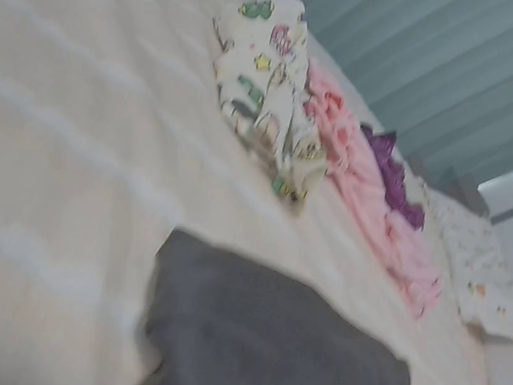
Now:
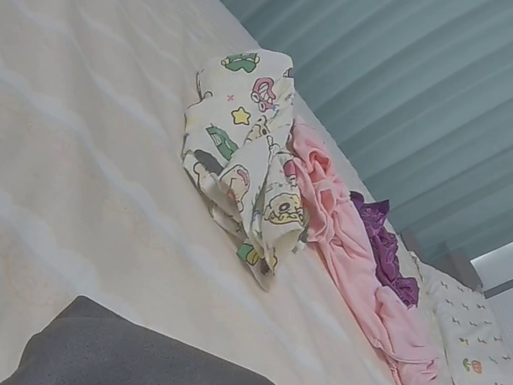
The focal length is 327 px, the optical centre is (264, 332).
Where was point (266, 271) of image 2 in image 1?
[296, 200]
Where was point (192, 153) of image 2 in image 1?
[230, 103]
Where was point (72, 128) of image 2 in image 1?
[137, 90]
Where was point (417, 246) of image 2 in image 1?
[425, 172]
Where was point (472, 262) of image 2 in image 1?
[479, 188]
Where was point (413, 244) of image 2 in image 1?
[421, 170]
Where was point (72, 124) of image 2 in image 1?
[137, 87]
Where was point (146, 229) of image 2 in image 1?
[208, 171]
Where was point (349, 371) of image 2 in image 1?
[365, 284]
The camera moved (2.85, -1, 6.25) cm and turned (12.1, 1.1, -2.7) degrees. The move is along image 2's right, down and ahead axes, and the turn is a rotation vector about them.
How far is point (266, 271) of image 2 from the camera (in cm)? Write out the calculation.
In image 1: (296, 200)
Lens distortion: too large to triangulate
Depth ≈ 26.8 cm
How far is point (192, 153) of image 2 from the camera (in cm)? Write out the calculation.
In image 1: (230, 103)
Lens distortion: too large to triangulate
Depth ≈ 23.8 cm
